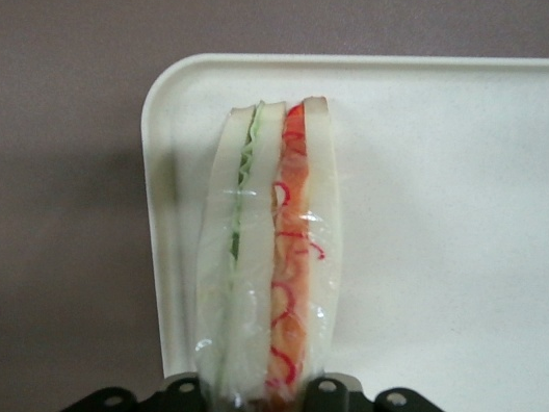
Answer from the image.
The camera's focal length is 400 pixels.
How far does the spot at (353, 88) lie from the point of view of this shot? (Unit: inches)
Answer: 7.8 inches
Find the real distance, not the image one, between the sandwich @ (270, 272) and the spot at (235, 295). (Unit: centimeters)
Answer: 1.3 centimeters
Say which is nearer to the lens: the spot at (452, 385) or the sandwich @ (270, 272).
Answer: the sandwich @ (270, 272)
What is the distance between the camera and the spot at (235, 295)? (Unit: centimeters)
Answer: 12.5 centimeters
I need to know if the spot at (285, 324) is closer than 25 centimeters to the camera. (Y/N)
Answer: Y
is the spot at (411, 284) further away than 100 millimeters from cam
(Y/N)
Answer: Y
